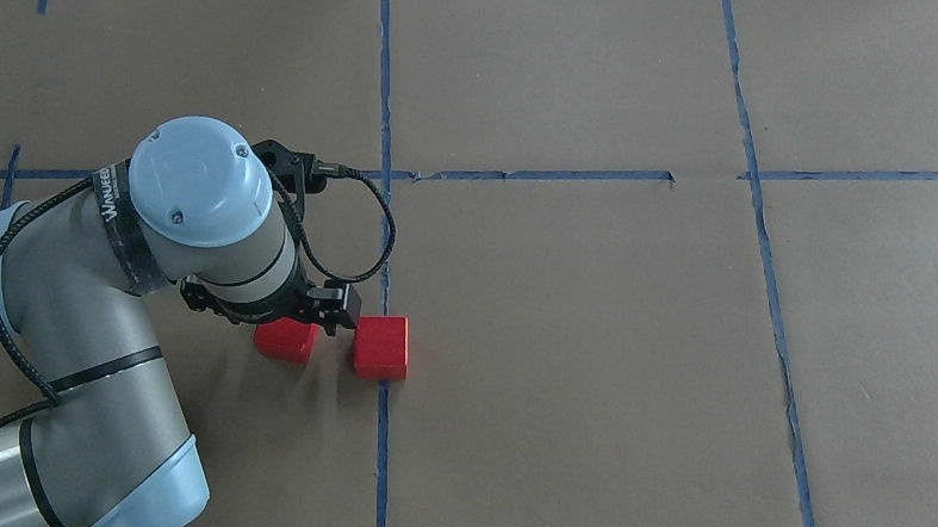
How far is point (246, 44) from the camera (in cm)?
95.4
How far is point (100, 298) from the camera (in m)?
0.500
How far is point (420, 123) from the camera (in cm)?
92.3
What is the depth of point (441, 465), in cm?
78.9
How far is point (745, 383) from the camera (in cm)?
82.1
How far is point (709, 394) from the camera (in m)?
0.816
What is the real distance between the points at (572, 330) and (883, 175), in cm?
38.9
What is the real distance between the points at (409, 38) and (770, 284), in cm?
47.8
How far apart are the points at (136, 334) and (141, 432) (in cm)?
6.0
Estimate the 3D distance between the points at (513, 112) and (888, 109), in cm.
42.1
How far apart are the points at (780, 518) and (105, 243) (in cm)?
64.6
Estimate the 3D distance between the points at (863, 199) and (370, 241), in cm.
53.0
